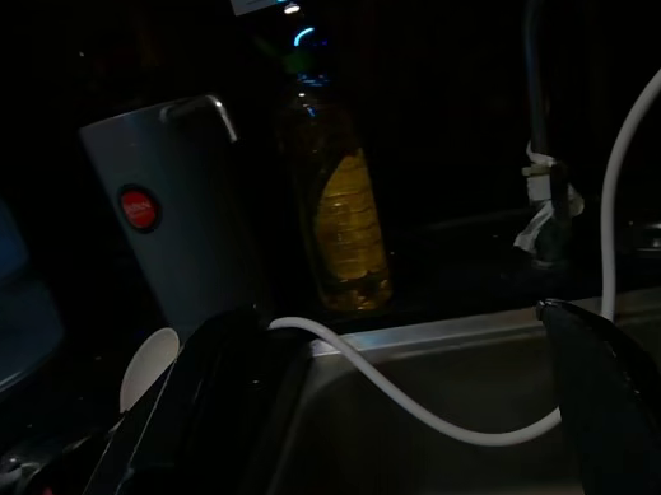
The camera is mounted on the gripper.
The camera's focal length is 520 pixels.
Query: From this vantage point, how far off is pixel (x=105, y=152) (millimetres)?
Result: 469 millimetres
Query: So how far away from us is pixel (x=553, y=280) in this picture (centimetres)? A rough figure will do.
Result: 50 centimetres
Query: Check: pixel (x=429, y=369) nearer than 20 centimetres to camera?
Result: no
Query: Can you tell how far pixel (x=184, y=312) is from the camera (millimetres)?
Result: 512 millimetres
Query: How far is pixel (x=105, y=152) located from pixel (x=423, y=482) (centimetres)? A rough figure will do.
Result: 44 centimetres
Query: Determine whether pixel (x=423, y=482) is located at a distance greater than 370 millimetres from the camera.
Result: yes
